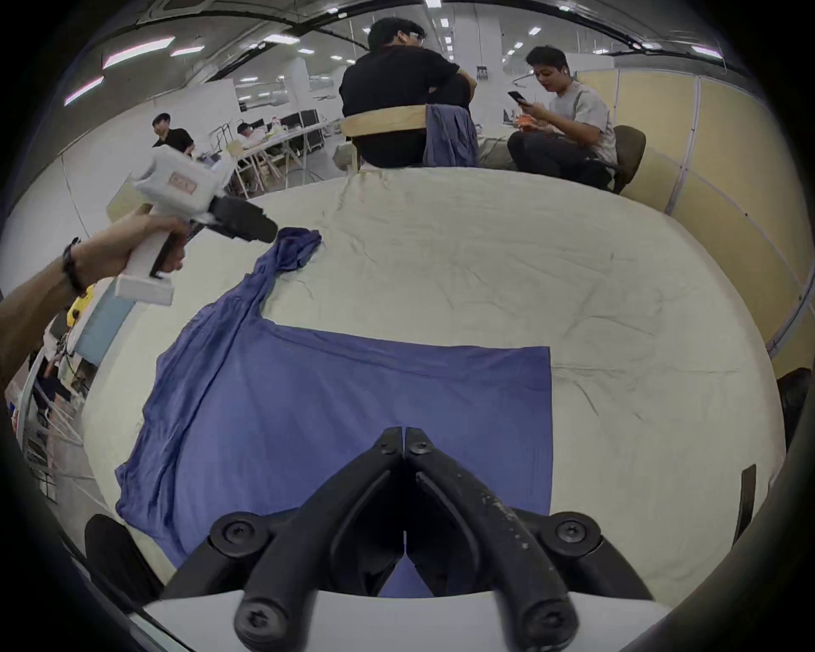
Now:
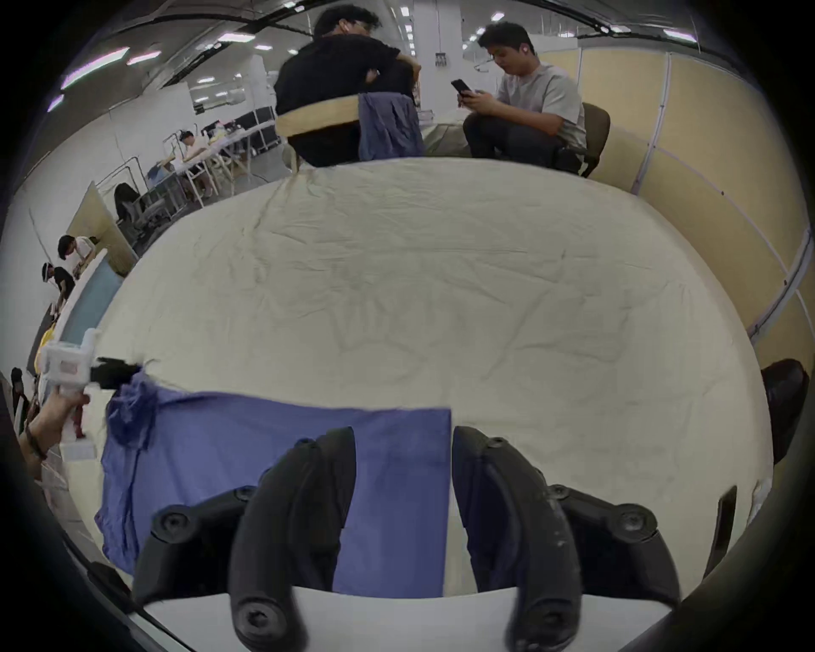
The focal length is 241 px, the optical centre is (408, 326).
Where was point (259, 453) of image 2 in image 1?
[372, 389]
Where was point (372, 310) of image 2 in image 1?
[471, 280]
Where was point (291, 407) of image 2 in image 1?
[407, 348]
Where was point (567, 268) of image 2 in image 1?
[614, 266]
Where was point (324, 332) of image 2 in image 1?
[432, 293]
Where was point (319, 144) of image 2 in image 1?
[384, 147]
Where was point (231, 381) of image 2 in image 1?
[335, 328]
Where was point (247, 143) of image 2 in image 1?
[291, 144]
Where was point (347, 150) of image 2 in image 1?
[411, 156]
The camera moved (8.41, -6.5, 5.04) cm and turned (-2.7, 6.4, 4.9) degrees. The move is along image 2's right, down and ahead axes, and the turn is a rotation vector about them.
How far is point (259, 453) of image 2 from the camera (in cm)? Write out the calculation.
Match in image 1: (372, 389)
Lens distortion: too large to triangulate
Depth: about 17.8 cm
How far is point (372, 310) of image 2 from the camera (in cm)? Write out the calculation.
Match in image 1: (471, 280)
Lens distortion: small
Without the rotation = (471, 280) rotated by (2.7, -6.4, -4.9) degrees = (439, 265)
Shift in x = 439 - 372 = 67 px
Pixels from centre = 439 - 408 = 31 px
Depth = (focal length * move right - pixels from centre * move ahead) / shift = (241 * 8.41 - 31 * 5.04) / 67 = (2026.81 - 156.24) / 67 = 1870.57 / 67 = 27.9 cm
